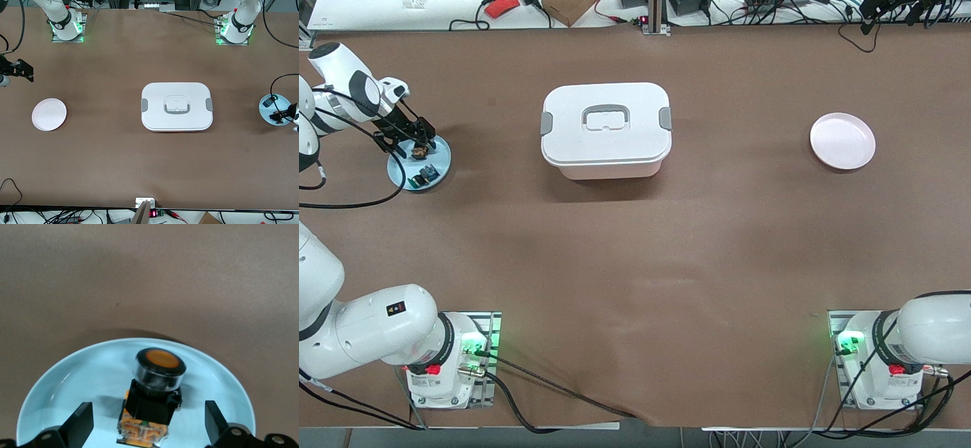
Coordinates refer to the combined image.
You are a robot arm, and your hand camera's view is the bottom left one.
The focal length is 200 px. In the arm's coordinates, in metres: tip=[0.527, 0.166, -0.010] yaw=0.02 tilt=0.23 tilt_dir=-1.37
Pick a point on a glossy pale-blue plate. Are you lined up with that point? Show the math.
Glossy pale-blue plate: pixel (76, 380)
Going straight down, the gripper lands at: (149, 405)
Offset right in the image ≈ -0.057 m
Offset up in the image ≈ 0.028 m
Image right, in the arm's axes = (cos(yaw), sin(yaw)) = (cos(0.02), sin(0.02)) = (1.000, 0.020)
Image up, in the arm's axes = (-sin(yaw), cos(yaw)) = (-0.020, 1.000)
Move = offset right × image right + offset up × image up = -0.057 × (1.000, 0.020) + 0.028 × (-0.020, 1.000) = (-0.058, 0.027) m
Target = tip + move = (0.527, 0.166) + (-0.058, 0.027) = (0.469, 0.193) m
Length of the move = √((-0.058)² + 0.027²) = 0.064 m
Lined up (within 0.02 m)? 0.064 ≥ 0.02, so no
